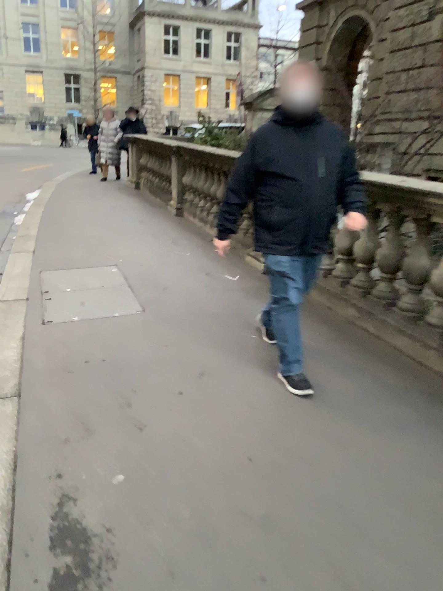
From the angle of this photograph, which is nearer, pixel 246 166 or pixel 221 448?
pixel 221 448

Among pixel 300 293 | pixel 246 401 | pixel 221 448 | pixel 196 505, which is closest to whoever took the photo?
pixel 196 505

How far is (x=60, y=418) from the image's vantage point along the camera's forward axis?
238 centimetres

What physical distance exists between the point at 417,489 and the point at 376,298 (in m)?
1.67

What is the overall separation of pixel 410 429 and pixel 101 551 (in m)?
1.50

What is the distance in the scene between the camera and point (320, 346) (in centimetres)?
323

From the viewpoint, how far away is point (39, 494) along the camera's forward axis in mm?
1900

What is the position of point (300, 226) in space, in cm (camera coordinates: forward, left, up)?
(261, -42, 34)

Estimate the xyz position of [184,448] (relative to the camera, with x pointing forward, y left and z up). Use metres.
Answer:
(2.18, 0.16, -0.71)

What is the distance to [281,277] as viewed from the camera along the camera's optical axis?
8.84 ft

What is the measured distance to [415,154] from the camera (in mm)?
4184

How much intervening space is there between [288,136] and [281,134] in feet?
0.13

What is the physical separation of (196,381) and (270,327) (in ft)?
1.79

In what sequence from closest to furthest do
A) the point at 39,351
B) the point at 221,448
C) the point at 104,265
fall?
1. the point at 221,448
2. the point at 39,351
3. the point at 104,265

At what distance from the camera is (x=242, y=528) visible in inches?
69.3

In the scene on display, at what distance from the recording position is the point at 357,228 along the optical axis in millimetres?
3607

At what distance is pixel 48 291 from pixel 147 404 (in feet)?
6.65

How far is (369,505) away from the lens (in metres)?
1.88

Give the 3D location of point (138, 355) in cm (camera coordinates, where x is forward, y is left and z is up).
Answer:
(302, 51, -41)

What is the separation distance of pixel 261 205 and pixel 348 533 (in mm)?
1623

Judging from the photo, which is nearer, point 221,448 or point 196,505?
point 196,505

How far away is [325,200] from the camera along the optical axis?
261 centimetres

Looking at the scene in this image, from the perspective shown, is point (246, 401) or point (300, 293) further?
point (300, 293)
